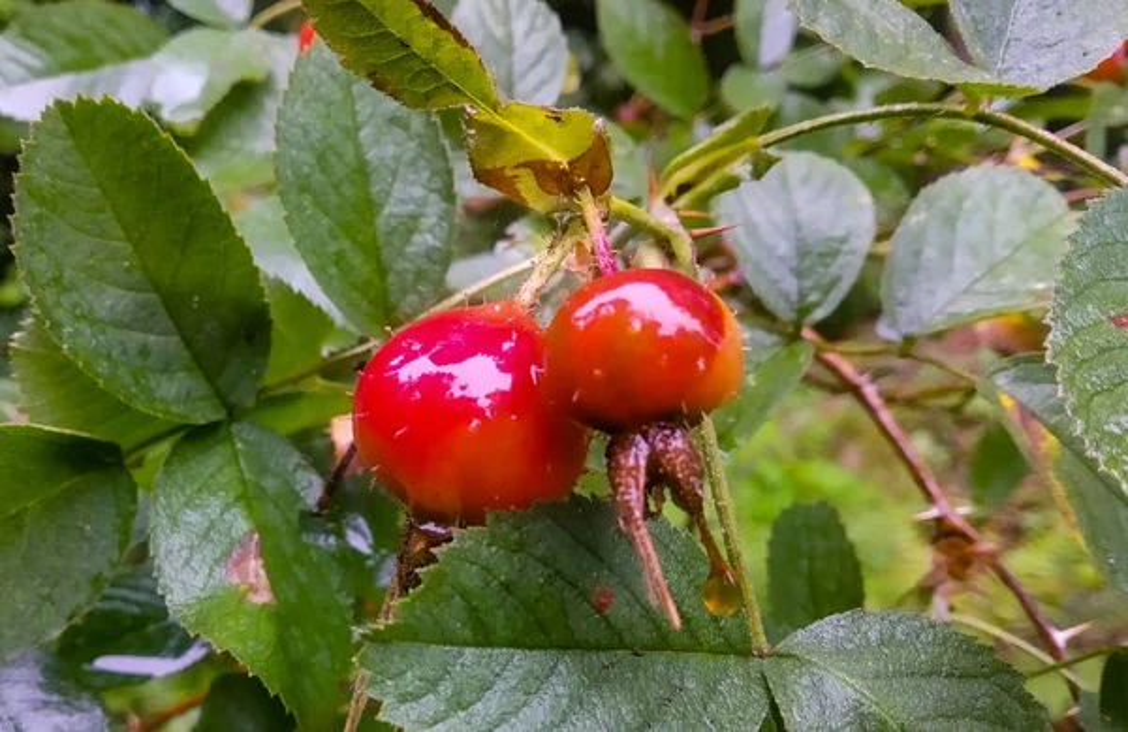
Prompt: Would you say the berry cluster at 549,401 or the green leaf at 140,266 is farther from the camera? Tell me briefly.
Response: The green leaf, by depth.

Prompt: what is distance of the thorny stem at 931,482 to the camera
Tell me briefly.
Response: The depth is 20.1 cm.

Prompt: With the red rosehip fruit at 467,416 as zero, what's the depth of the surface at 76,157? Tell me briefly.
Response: About 2.2 cm further away.

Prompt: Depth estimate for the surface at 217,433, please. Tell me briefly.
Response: Approximately 14.6 cm.

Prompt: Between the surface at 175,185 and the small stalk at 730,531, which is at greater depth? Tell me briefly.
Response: The surface at 175,185 is more distant.

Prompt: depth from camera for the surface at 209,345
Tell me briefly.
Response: It's about 14.6 cm away.

